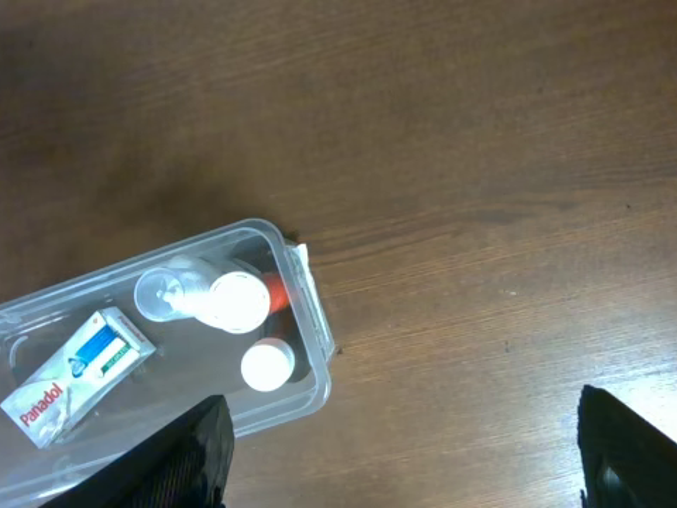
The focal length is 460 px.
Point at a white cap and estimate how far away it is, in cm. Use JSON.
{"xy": [267, 364], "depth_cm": 28.0}
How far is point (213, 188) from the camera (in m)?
0.40
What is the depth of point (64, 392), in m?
0.37
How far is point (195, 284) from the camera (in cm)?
26.5
